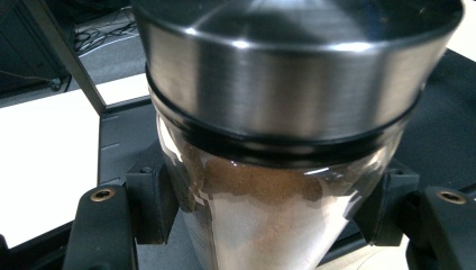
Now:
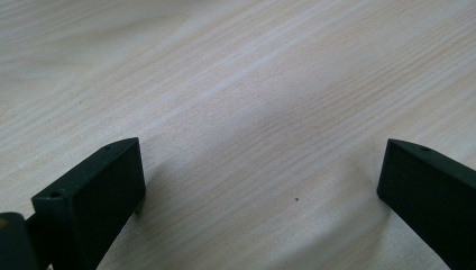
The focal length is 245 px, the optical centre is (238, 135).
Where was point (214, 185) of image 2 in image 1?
out of view
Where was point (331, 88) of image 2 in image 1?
out of view
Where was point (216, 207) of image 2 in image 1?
out of view
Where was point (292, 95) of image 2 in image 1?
out of view
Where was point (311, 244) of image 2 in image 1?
out of view
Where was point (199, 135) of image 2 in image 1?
out of view
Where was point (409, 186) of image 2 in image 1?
on the gripper
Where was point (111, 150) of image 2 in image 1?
on the gripper
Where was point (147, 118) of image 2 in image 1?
out of view
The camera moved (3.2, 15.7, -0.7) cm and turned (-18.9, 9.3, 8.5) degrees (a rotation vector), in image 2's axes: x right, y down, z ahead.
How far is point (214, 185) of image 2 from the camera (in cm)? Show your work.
Match in image 1: out of view, so can't triangulate
Depth ≈ 15.2 cm
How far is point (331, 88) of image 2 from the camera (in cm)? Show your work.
Match in image 1: out of view, so can't triangulate
Depth ≈ 17.8 cm
